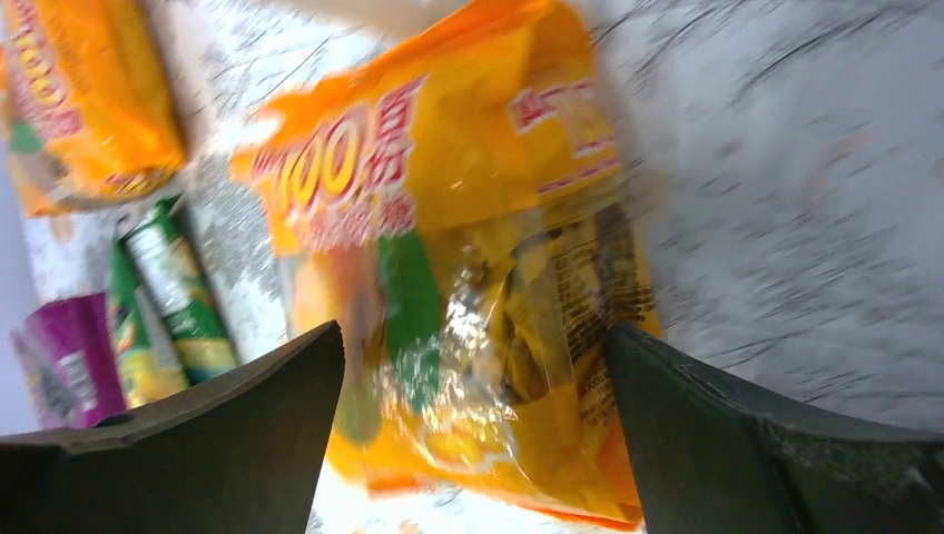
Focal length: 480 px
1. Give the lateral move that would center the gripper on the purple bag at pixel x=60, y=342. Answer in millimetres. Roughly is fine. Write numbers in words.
Three hundred thirty-seven millimetres to the left
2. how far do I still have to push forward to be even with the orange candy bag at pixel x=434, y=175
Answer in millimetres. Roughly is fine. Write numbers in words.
Twelve millimetres
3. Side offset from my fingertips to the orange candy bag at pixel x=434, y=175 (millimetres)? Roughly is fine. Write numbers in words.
Nine millimetres to the left
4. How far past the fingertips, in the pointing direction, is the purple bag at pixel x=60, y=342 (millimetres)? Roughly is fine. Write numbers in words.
One hundred twenty-two millimetres
